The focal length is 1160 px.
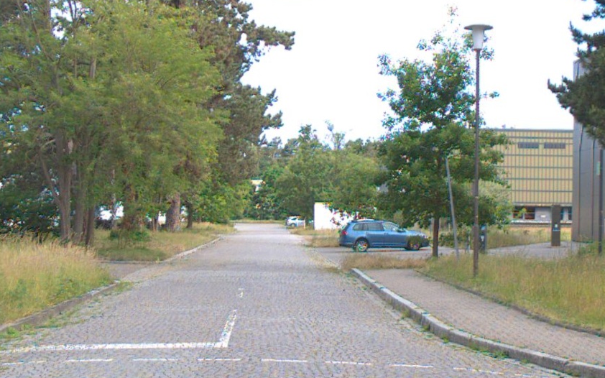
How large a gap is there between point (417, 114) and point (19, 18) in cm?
1521

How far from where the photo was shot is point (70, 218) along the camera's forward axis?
137ft

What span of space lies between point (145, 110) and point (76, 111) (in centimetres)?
220

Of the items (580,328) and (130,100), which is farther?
(130,100)

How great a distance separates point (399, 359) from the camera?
43.6 ft

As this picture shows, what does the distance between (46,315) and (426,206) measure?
19944mm

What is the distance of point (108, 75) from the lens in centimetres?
3933

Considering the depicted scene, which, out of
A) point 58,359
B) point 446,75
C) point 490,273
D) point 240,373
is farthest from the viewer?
point 446,75

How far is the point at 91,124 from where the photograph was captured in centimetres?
4139

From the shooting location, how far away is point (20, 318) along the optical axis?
17.3 m

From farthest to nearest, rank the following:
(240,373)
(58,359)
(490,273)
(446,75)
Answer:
1. (446,75)
2. (490,273)
3. (58,359)
4. (240,373)

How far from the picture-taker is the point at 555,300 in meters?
18.7

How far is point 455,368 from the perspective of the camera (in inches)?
497

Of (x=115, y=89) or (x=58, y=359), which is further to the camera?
(x=115, y=89)

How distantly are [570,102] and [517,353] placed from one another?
49.6 feet

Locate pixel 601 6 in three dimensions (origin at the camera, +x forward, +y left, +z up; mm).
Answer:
(28504, -7321, 4262)

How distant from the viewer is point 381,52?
3715 cm

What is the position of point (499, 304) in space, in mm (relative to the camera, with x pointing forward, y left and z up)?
(20157, -3420, -1910)

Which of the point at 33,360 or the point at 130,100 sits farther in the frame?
the point at 130,100

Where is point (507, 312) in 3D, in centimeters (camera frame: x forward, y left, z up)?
(1863, -330, -189)

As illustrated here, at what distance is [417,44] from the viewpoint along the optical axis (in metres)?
38.0

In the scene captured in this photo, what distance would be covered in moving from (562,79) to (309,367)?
64.9ft

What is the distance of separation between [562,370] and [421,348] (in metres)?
1.99
